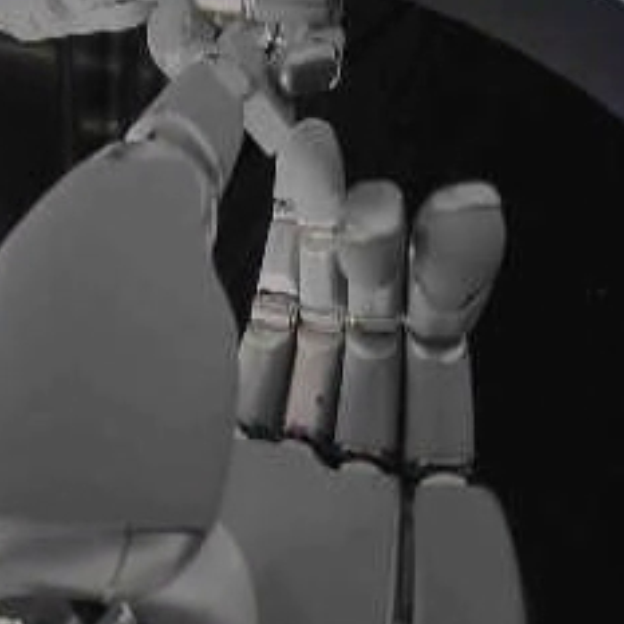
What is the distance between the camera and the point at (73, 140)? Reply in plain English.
That's 114.7 cm.
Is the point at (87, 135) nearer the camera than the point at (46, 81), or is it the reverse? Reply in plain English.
I'd say the point at (46, 81).
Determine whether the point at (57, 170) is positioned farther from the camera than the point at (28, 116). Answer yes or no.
yes
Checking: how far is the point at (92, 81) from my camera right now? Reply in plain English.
It's roughly 103.6 cm from the lens.
